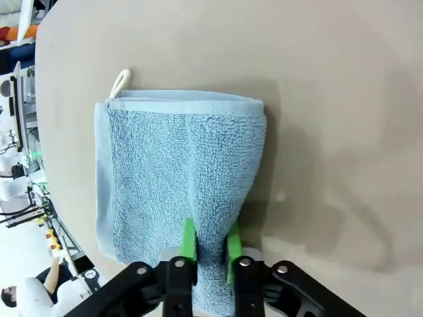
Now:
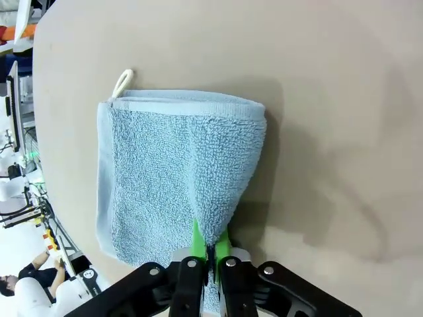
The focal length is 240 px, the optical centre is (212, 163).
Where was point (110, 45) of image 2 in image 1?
[109, 45]
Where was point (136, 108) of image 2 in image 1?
[132, 108]
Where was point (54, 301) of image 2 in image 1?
[55, 301]
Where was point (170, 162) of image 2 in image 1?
[166, 162]
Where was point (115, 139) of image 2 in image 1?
[112, 139]
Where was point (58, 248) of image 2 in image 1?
[61, 248]
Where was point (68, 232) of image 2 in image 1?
[71, 232]
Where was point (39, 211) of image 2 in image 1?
[42, 210]
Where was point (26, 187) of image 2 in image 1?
[29, 187]
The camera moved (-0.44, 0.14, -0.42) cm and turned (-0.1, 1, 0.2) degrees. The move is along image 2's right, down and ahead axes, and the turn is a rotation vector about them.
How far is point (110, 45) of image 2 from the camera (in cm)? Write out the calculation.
Same point in image 1: (109, 45)
Lens distortion: too large to triangulate
Estimated depth ≈ 21.8 cm
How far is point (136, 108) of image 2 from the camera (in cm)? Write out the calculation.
Same point in image 1: (132, 108)
Lens distortion: too large to triangulate
Estimated depth ≈ 16.6 cm
